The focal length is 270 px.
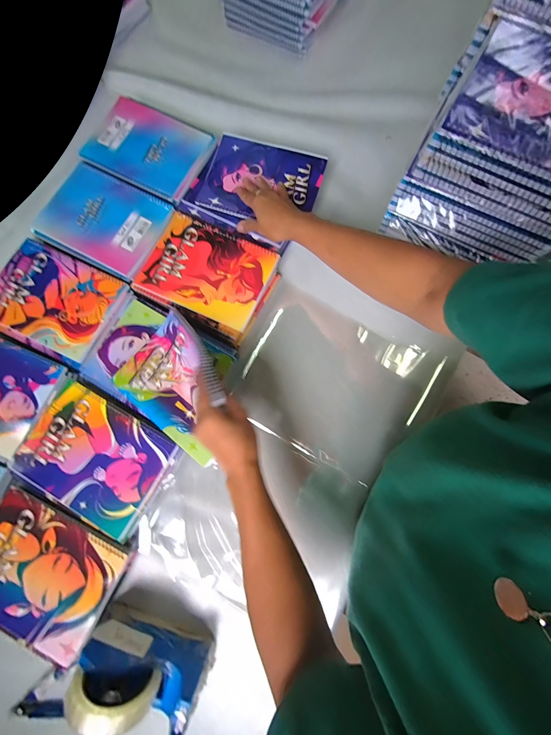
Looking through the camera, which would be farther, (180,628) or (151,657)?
(180,628)

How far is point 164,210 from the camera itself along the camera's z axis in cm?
47.1

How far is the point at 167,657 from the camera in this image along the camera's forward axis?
35.1cm

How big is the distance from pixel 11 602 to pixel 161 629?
0.201 meters

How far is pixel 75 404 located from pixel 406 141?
760 mm

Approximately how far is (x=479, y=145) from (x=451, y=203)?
69 millimetres

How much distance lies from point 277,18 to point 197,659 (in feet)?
3.630

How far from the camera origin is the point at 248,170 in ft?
1.585

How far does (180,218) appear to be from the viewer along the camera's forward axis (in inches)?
18.24

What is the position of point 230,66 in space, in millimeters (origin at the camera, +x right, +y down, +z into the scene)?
(-97, -648, 584)

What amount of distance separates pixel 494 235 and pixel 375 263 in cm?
15.9

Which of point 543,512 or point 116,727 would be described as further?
point 116,727

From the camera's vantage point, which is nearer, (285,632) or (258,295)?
(285,632)

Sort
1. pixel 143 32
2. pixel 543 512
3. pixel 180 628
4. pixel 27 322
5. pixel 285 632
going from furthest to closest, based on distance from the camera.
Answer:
pixel 143 32, pixel 27 322, pixel 180 628, pixel 285 632, pixel 543 512

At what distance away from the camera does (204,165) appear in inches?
19.37

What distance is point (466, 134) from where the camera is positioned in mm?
270

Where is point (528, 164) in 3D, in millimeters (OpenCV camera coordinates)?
(246, -197, 264)

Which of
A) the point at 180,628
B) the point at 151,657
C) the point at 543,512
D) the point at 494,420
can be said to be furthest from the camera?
the point at 180,628

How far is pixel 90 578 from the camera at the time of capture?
14.48 inches

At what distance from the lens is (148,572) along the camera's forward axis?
1.324ft

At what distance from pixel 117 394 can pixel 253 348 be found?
0.227 metres

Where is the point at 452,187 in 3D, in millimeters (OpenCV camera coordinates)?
(205, -208, 314)

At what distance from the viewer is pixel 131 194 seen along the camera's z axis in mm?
475
